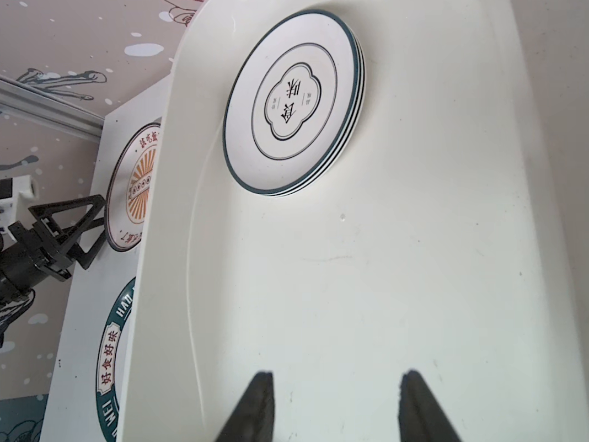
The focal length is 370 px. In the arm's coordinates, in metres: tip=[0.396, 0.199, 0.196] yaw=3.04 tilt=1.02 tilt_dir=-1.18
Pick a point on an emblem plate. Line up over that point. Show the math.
Emblem plate: at (295, 104)
Where the gripper would land: (510, 358)
Offset right in the image ≈ -0.159 m
Offset up in the image ≈ 0.215 m
Image right, in the arm's axes = (cos(yaw), sin(yaw)) = (cos(3.04), sin(3.04)) = (-0.995, 0.101)
Image up, in the arm's axes = (-sin(yaw), cos(yaw)) = (-0.101, -0.995)
Move = offset right × image right + offset up × image up = -0.159 × (-0.995, 0.101) + 0.215 × (-0.101, -0.995) = (0.136, -0.230) m
Target = tip + move = (0.396, 0.199) + (0.136, -0.230) = (0.532, -0.031) m
Distance to move = √(0.136² + (-0.230)²) = 0.267 m
Lined up before the move (within 0.02 m)? 0.267 ≥ 0.02, so no
